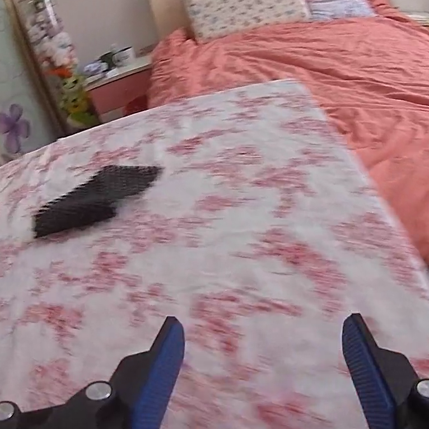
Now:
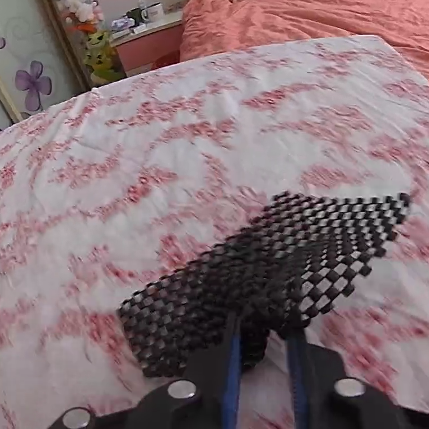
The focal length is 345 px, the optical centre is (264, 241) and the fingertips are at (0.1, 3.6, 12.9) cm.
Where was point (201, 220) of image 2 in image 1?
[125, 240]
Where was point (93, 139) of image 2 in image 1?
[57, 182]
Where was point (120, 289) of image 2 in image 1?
[68, 289]
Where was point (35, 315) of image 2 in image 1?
[9, 311]
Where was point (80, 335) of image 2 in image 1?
[39, 322]
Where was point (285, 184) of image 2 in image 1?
[184, 211]
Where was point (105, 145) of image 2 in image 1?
[65, 187]
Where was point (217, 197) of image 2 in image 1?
[137, 223]
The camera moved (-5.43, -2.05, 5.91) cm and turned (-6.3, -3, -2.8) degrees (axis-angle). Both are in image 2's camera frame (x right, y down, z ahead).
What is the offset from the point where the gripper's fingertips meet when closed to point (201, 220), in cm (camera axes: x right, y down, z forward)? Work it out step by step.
Same point in image 1: (125, 240)
Lens distortion: too large to triangulate
Depth: about 17.9 cm
Right of the camera = (x - centre x) * depth / focal length = (201 - 264) * 17.9 / 345 = -3.3 cm
Down from the camera = (y - centre y) * depth / focal length = (220 - 241) * 17.9 / 345 = -1.1 cm
Offset = (right, down, depth) - fingertips = (-3.3, -1.1, 17.9) - (0.1, 3.6, 12.9) = (-3.4, -4.7, 5.0) cm
Would the fingertips close on that exact spot? no
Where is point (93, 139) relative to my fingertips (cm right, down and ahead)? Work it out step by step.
Same point in image 1: (57, 182)
Lens distortion: too large to triangulate
Depth: about 25.9 cm
Right of the camera: about -14.6 cm
Down from the camera: about -8.7 cm
Offset = (right, down, depth) - fingertips = (-14.6, -8.7, 25.9) - (0.1, 3.6, 12.9) = (-14.7, -12.3, 13.0) cm
Would the fingertips close on that exact spot? no
